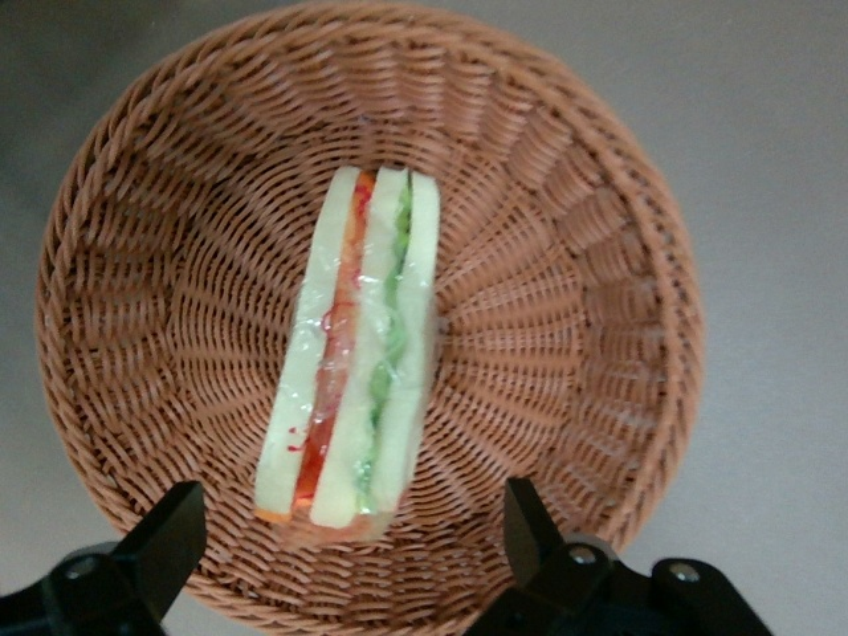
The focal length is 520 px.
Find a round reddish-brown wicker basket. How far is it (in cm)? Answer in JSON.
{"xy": [557, 278], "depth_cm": 24.9}
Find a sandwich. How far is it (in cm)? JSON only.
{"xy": [355, 347], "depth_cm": 18.1}
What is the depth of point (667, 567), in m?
0.10
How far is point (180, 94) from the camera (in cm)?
20.9
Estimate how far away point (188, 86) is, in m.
0.21
